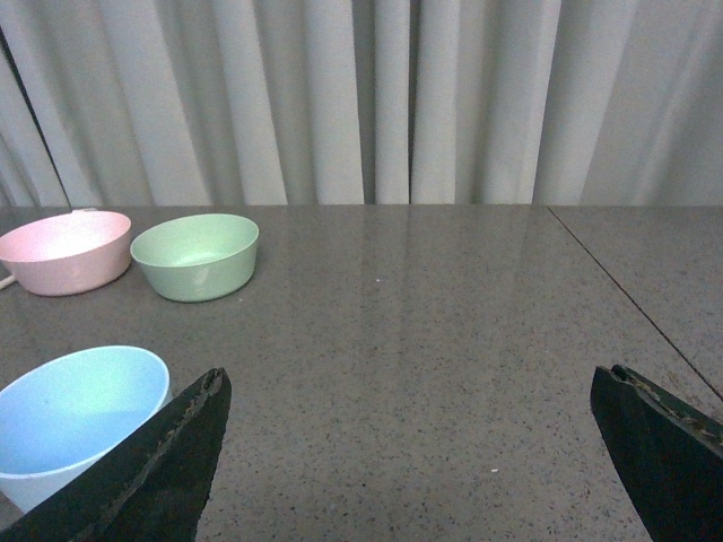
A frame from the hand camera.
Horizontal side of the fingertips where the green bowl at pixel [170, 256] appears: left
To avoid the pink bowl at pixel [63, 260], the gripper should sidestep right.
